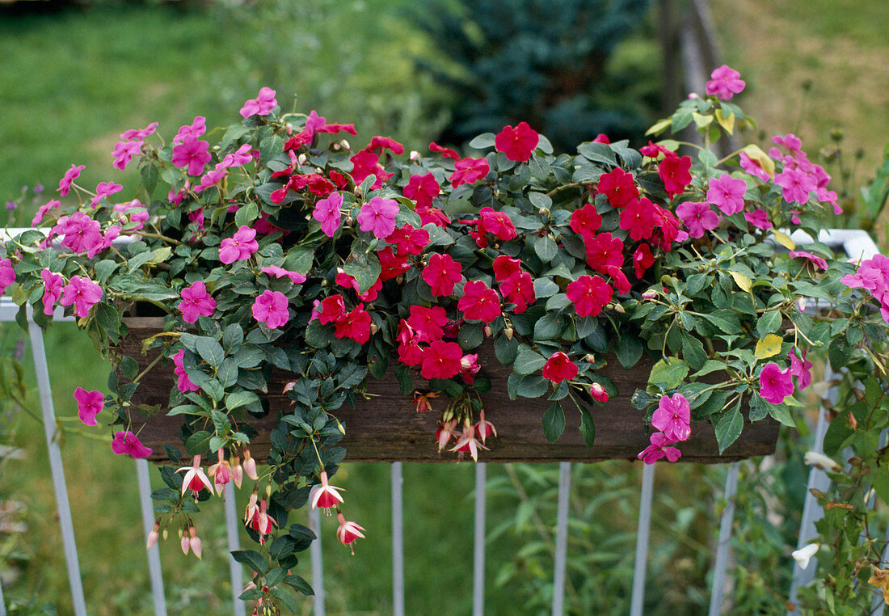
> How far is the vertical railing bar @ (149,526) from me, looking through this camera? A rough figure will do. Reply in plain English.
I'd say 5 feet.
